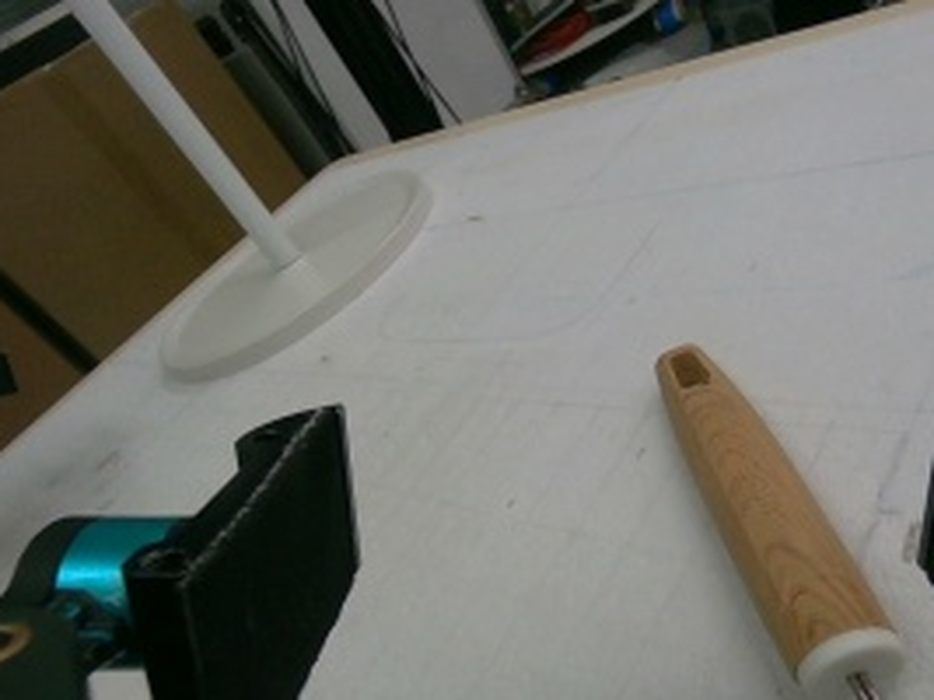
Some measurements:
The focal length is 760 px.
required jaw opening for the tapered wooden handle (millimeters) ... 22
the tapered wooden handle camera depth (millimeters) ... 146
